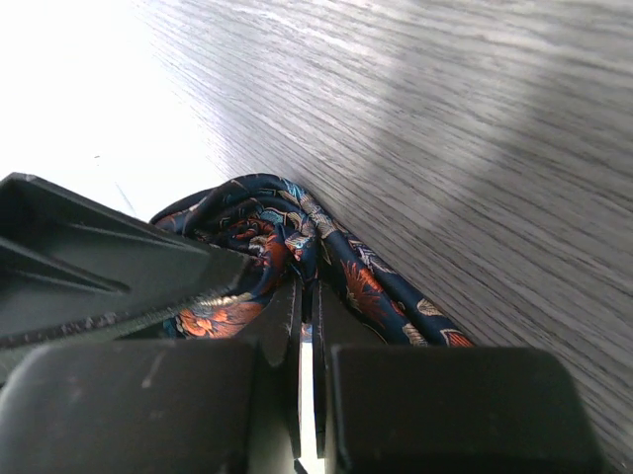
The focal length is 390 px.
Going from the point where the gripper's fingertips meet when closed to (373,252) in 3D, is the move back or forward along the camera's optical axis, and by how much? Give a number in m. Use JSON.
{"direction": "back", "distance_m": 0.025}

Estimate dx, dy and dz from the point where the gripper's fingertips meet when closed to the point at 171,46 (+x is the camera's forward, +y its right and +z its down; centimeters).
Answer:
(4.9, -7.3, -11.6)

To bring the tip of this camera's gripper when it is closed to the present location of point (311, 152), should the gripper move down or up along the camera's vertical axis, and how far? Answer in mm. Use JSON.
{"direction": "up", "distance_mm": 47}

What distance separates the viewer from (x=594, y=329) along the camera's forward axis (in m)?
0.075

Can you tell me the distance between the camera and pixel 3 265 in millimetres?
116

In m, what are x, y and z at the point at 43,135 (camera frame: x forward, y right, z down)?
(0.641, -0.460, -0.169)

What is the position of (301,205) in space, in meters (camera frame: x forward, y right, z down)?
(0.140, -0.006, -0.011)

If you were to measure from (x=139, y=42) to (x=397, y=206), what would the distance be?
0.219 m

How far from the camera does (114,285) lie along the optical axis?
0.114 m

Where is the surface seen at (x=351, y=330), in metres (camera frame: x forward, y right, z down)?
(0.090, 0.008, 0.022)

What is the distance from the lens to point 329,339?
0.279 feet

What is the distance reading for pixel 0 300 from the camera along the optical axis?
0.358 feet

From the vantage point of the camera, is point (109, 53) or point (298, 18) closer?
point (298, 18)

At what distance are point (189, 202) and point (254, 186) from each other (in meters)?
0.026

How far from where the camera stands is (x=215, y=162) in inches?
8.29

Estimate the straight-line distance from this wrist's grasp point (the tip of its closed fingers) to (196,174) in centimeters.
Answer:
13.7

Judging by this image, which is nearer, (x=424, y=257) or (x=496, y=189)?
(x=496, y=189)

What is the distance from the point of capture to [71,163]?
69.5 centimetres

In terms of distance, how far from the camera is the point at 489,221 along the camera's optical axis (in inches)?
3.36

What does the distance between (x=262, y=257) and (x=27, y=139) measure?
0.697 m

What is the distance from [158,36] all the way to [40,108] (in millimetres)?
548

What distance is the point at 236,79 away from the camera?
155 millimetres

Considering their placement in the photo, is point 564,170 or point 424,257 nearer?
point 564,170

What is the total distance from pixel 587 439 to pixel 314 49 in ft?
0.359

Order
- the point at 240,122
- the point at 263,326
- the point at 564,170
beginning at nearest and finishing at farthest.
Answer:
the point at 564,170 < the point at 263,326 < the point at 240,122

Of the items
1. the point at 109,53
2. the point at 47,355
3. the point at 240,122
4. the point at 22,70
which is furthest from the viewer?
the point at 22,70
